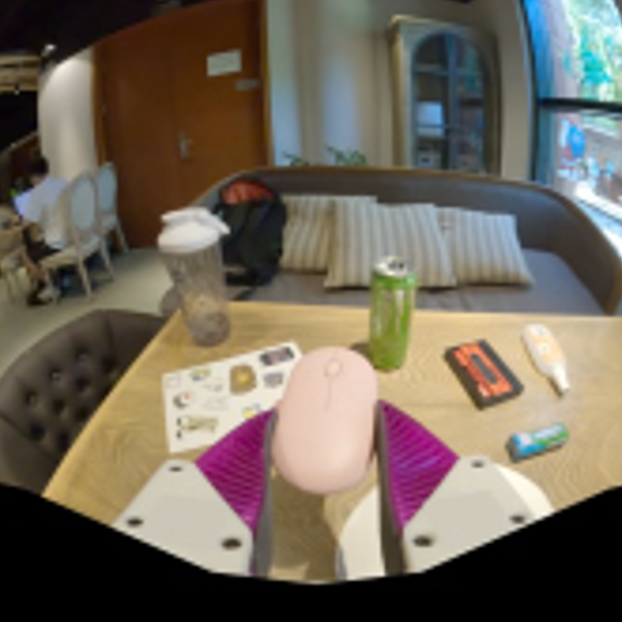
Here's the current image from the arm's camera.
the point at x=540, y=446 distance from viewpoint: 28.6 centimeters
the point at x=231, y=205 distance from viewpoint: 147.0 centimeters
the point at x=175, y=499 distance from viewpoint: 8.0 centimeters
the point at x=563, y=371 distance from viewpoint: 37.2 centimeters
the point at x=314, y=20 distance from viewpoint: 201.1 centimeters
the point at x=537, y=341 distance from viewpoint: 43.8 centimeters
